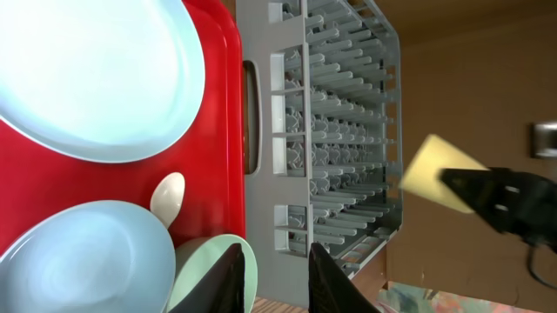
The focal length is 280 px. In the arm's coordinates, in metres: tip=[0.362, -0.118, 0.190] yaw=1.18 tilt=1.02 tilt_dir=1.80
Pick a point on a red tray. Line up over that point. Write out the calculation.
Red tray: at (50, 182)
Spot straight below the gripper: (79, 212)
Gap right in the picture ≈ -0.012 m
Gap up in the picture ≈ 0.022 m
Picture right, in the arm's axes = (cos(yaw), sin(yaw)) = (cos(1.18), sin(1.18)) = (0.381, 0.925)
Picture up, in the arm's axes = (-sin(yaw), cos(yaw)) = (-0.925, 0.381)
Move = gap right × picture right + gap up × picture up = -0.012 × (0.381, 0.925) + 0.022 × (-0.925, 0.381) = (-0.025, -0.003) m
Goal = tip + move = (0.362, -0.118) + (-0.025, -0.003) = (0.337, -0.121) m
Length of the move = √((-0.025)² + (-0.003)²) = 0.025 m
Lined up before moving (within 0.02 m)? 0.025 ≥ 0.02, so no
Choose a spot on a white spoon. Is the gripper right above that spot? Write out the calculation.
White spoon: at (167, 198)
Spot straight below the gripper: (79, 212)
Gap right in the picture ≈ 0.079 m
Gap up in the picture ≈ 0.005 m
Picture right, in the arm's axes = (cos(yaw), sin(yaw)) = (cos(1.18), sin(1.18)) = (0.381, 0.925)
Picture up, in the arm's axes = (-sin(yaw), cos(yaw)) = (-0.925, 0.381)
Move = gap right × picture right + gap up × picture up = 0.079 × (0.381, 0.925) + 0.005 × (-0.925, 0.381) = (0.025, 0.075) m
Goal = tip + move = (0.362, -0.118) + (0.025, 0.075) = (0.387, -0.043) m
Length of the move = √(0.025² + 0.075²) = 0.079 m
Lined up (within 0.02 m)? 0.079 ≥ 0.02, so no
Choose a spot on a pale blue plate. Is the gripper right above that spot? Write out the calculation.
Pale blue plate: at (90, 264)
Spot straight below the gripper: (79, 212)
Gap right in the picture ≈ 0.016 m
Gap up in the picture ≈ -0.045 m
Picture right, in the arm's axes = (cos(yaw), sin(yaw)) = (cos(1.18), sin(1.18)) = (0.381, 0.925)
Picture up, in the arm's axes = (-sin(yaw), cos(yaw)) = (-0.925, 0.381)
Move = gap right × picture right + gap up × picture up = 0.016 × (0.381, 0.925) + (-0.045) × (-0.925, 0.381) = (0.048, -0.002) m
Goal = tip + move = (0.362, -0.118) + (0.048, -0.002) = (0.410, -0.120) m
Length of the move = √(0.048² + (-0.002)²) = 0.048 m
Lined up (within 0.02 m)? 0.048 ≥ 0.02, so no
